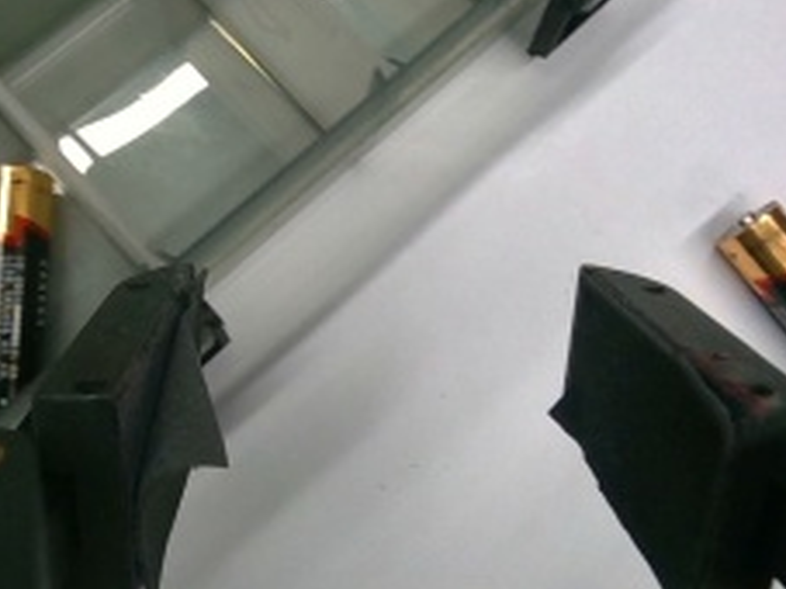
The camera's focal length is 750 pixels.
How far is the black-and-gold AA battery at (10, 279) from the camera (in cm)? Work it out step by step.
Real size ≈ 4.4 cm
Edges: (3, 405), (18, 166)
Apparent size = √((18 - 3)² + (405 - 166)²) = 239 px
Distance = focal length × real size / apparent size = 750 × 4.4 / 239 = 13.8 cm
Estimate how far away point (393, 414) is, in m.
0.15
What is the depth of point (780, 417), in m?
0.06
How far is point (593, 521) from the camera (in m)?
0.15
